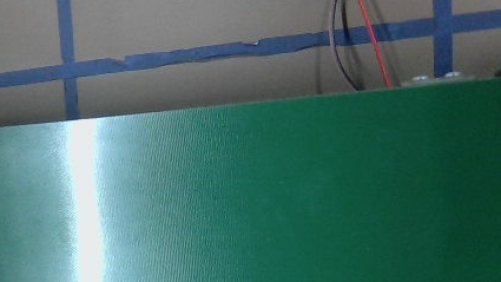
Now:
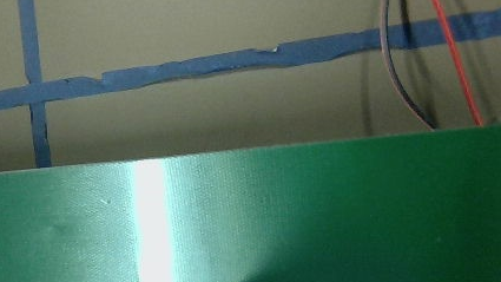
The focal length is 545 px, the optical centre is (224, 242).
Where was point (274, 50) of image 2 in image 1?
[255, 43]
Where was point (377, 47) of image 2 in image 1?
[327, 44]
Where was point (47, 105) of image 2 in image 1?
[79, 80]
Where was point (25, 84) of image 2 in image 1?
[61, 63]
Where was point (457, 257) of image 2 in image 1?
[377, 167]
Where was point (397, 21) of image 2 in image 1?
[340, 27]
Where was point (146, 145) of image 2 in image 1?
[159, 110]
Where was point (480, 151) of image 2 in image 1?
[389, 103]
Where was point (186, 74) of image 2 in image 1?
[191, 59]
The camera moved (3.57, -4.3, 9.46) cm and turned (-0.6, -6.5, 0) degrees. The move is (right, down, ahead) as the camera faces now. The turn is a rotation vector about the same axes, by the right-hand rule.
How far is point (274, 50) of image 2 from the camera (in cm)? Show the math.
Same point in image 1: (255, 43)
Lens distortion: small
With the camera's turn undone = (255, 43) rotated by (0.6, 6.5, 0) degrees = (318, 34)
Disparity in x = 318 - 274 = 44 px
Pixels from centre = 318 - 224 = 94 px
Depth = (focal length · move right - pixels from centre · move ahead) / disparity = (545 · 3.57 - 94 · 9.46) / 44 = (1945.65 - 889.24) / 44 = 1056.41 / 44 = 24.0 cm
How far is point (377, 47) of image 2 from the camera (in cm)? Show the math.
Same point in image 1: (327, 44)
Lens distortion: small
With the camera's turn undone = (327, 44) rotated by (0.6, 6.5, 0) degrees = (393, 32)
Disparity in x = 393 - 377 = 16 px
Pixels from centre = 393 - 224 = 169 px
Depth = (focal length · move right - pixels from centre · move ahead) / disparity = (545 · 3.57 - 169 · 9.46) / 16 = (1945.65 - 1598.74) / 16 = 346.91 / 16 = 21.7 cm
